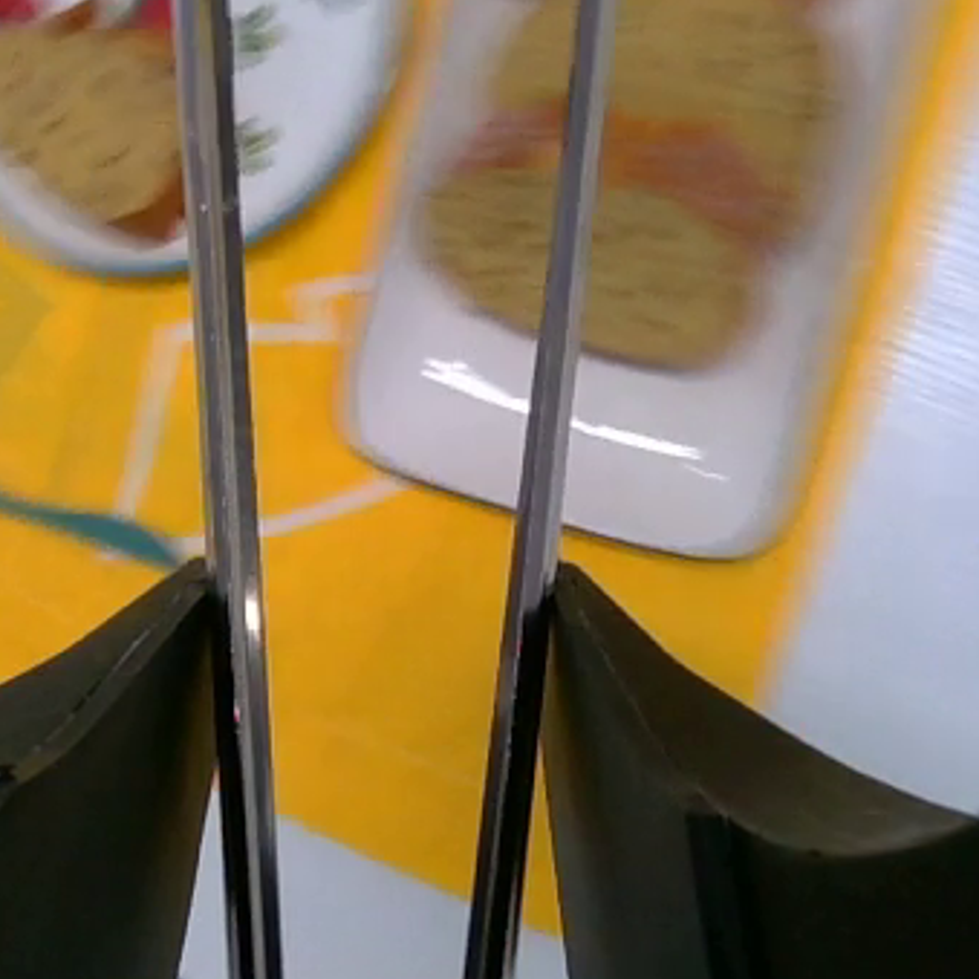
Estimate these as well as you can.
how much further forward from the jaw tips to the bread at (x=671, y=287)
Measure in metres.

0.187 m.

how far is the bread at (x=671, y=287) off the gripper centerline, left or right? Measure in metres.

Right 0.081 m.

